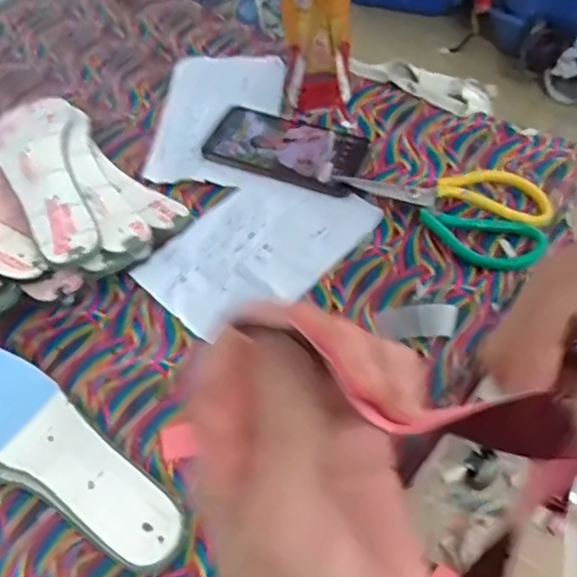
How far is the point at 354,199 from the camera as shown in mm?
578

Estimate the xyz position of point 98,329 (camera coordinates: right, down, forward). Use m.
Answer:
(-0.160, 0.034, 0.505)

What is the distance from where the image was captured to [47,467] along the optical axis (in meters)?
0.421

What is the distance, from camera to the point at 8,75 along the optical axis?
72.6cm

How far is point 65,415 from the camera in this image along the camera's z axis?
17.38 inches

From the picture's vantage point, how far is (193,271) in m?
0.536

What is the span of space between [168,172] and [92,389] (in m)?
0.239

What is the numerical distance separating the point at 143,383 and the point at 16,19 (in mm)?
585

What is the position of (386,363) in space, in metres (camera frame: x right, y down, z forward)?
(0.030, 0.023, 0.186)

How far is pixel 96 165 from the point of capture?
0.554m

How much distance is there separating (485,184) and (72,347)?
0.402 m

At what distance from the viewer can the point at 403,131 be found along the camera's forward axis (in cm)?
62.4

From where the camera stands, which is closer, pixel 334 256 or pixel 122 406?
pixel 122 406

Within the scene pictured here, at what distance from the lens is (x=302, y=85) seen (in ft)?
2.025

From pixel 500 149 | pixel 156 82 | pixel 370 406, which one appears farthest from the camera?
pixel 156 82

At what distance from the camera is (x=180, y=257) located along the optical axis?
0.541 m

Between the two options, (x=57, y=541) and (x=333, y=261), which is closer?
(x=57, y=541)

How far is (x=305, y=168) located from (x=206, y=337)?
0.658ft

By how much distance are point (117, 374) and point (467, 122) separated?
43.6cm

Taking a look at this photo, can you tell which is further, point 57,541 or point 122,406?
point 122,406

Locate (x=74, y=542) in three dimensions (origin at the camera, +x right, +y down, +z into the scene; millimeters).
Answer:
(-147, 174, 410)

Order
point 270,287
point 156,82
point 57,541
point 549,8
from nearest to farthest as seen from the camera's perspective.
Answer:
point 57,541, point 270,287, point 156,82, point 549,8

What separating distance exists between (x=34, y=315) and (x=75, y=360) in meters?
0.068
